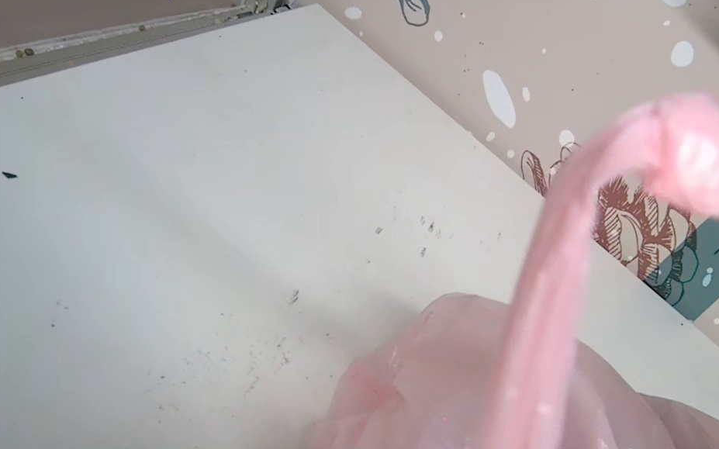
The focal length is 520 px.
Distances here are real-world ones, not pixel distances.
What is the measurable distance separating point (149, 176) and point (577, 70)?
45.4 centimetres

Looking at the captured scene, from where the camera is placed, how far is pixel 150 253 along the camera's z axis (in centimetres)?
29.9

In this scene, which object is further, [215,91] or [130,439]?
[215,91]

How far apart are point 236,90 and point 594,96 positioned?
384 millimetres

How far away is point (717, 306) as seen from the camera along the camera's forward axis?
23.71 inches

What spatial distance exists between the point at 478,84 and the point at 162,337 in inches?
18.58

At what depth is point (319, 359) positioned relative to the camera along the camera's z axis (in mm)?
298

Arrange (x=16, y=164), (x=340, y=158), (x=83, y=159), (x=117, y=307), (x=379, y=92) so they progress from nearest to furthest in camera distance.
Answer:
(x=117, y=307)
(x=16, y=164)
(x=83, y=159)
(x=340, y=158)
(x=379, y=92)

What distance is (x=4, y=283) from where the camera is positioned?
253 millimetres

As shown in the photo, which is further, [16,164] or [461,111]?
[461,111]

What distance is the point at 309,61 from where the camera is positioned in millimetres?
538

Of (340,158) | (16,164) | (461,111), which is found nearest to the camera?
(16,164)

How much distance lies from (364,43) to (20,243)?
1.469 feet

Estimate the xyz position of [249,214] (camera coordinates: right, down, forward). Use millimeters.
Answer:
(-67, -4, 354)

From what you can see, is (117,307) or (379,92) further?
(379,92)

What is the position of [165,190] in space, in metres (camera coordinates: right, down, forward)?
(-0.109, -0.016, 0.335)

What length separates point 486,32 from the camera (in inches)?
23.54

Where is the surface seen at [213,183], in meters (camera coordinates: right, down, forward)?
(-0.088, -0.022, 0.358)

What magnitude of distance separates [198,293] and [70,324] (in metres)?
0.060

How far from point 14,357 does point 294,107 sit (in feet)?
0.948

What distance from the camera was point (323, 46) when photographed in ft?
1.892

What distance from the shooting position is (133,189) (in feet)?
1.065

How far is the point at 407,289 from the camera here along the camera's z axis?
0.378 m
